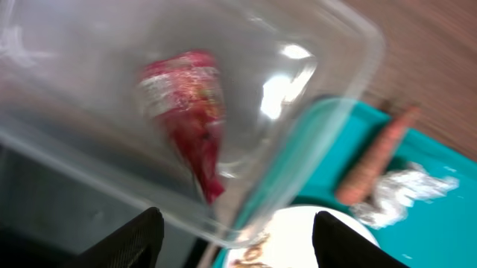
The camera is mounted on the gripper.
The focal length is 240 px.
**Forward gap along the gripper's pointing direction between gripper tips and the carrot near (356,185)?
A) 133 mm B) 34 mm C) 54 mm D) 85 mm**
A

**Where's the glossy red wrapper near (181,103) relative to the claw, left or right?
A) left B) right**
A

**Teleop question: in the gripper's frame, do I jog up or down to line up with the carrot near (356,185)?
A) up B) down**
B

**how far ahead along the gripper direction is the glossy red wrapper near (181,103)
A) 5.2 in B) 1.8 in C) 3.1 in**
A

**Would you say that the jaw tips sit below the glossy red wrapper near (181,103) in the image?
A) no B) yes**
B

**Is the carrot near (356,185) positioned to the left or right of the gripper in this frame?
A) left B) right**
B

